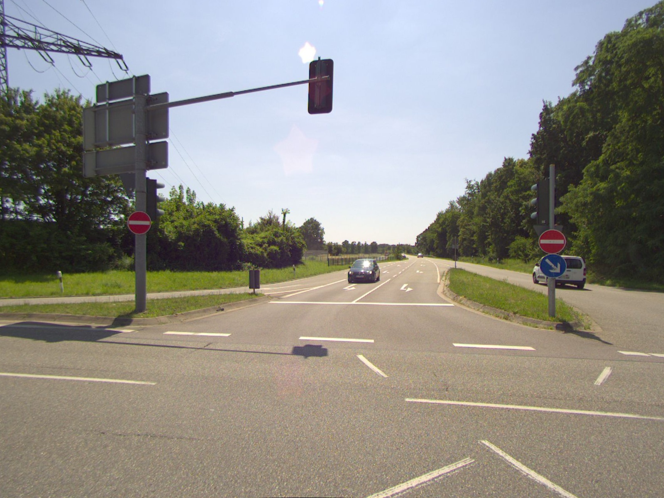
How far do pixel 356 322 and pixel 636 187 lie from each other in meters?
27.7

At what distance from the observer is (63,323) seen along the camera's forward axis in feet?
28.4

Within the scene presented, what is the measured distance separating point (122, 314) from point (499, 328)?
890 cm

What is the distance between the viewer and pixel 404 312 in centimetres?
1168

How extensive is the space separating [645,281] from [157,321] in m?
27.7

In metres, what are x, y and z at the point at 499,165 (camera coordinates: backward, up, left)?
(-74.02, 14.13, -29.38)

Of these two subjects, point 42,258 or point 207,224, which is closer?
point 42,258

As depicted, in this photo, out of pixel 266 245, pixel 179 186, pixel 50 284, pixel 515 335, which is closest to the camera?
pixel 515 335

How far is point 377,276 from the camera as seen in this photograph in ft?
94.2

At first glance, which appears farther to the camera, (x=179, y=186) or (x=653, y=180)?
(x=179, y=186)

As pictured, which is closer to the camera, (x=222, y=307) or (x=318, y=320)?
(x=318, y=320)

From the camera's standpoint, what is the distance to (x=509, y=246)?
57.8m

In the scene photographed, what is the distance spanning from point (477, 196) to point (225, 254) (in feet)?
199

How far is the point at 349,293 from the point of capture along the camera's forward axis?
1711 centimetres

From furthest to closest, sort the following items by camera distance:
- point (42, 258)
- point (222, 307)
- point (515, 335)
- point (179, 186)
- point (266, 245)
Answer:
point (179, 186) > point (266, 245) > point (42, 258) > point (222, 307) > point (515, 335)

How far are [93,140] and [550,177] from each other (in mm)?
45135

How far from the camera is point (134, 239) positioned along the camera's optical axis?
3043cm

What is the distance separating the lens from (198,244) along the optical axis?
30811 mm

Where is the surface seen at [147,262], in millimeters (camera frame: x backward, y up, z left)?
(-27670, -941, 12800)

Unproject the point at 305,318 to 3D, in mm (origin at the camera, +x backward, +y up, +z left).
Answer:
(-10069, -1666, 677)

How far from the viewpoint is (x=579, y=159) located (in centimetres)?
4026

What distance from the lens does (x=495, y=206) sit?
64.7 metres

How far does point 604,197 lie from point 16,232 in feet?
124
